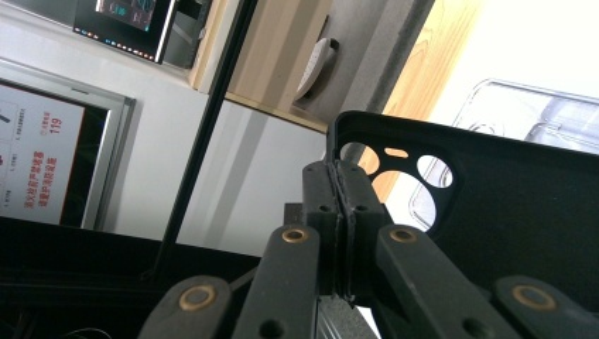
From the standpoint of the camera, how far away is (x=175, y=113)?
3.808ft

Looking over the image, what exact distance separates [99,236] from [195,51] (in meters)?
0.811

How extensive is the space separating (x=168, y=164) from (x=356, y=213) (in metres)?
1.267

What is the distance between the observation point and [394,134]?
12.7 cm

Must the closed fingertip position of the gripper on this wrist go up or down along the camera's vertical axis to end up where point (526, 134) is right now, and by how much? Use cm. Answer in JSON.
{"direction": "up", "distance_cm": 3.4}

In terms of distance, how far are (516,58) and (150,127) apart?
117.0 centimetres

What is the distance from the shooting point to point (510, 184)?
13.1 cm

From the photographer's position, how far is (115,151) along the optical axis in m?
1.129

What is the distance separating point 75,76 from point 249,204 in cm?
81.3

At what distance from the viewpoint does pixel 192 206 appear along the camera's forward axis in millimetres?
1343

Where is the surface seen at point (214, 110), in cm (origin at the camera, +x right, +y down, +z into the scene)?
(-26.4, -17.8, 93.1)

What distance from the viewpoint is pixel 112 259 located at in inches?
40.18

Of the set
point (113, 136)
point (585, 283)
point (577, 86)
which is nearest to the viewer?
point (585, 283)

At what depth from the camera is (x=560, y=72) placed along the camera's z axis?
0.220 m

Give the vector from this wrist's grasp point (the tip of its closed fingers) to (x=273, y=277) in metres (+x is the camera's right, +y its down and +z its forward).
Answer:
(-0.015, 0.013, -0.055)

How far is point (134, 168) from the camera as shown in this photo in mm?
1188

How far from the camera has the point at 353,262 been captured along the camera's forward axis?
0.260 ft

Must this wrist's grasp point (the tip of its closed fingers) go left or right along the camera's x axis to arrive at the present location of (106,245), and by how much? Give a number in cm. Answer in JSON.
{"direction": "left", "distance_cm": 64.7}

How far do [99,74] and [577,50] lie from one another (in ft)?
4.012

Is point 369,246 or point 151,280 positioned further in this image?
point 151,280

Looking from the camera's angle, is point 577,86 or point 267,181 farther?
point 267,181

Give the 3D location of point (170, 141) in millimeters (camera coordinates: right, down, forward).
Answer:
(-509, -107, 1192)

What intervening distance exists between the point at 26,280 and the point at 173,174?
1.790 ft

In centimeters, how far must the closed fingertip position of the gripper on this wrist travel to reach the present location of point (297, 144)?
130.0

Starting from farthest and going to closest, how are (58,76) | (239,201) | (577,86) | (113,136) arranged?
(239,201), (113,136), (58,76), (577,86)

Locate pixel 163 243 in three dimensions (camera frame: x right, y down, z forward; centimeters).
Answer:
(-47.6, 25.7, 105.5)

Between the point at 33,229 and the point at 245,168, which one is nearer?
the point at 33,229
